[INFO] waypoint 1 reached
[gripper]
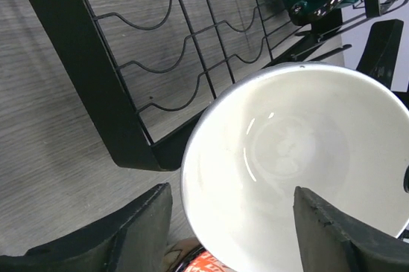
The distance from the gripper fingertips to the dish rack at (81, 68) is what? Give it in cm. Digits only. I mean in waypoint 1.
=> 12.2
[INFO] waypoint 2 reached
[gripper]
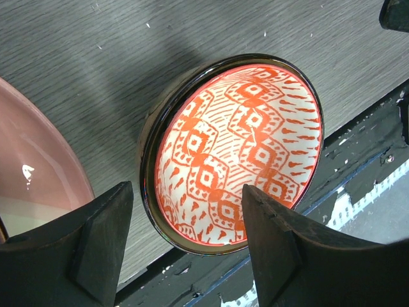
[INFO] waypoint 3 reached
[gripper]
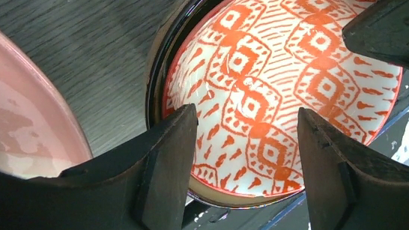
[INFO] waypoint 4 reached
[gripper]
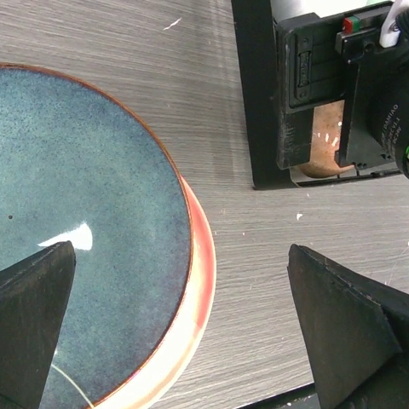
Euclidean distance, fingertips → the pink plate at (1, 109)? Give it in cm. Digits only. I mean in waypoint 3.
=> 9.2
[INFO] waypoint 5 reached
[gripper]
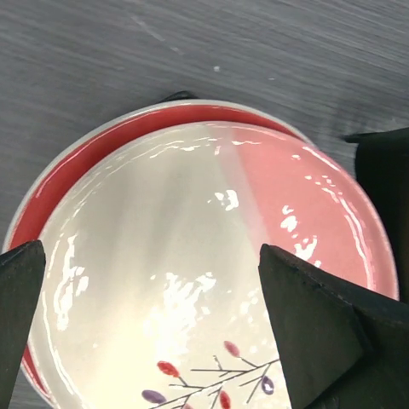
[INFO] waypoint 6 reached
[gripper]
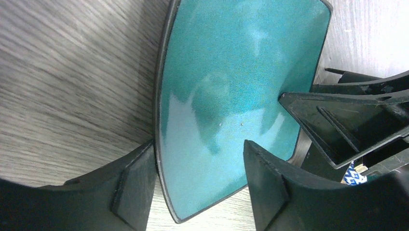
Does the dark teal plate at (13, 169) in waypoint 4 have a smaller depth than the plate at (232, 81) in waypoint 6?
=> Nope.
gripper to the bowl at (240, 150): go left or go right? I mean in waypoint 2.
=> right
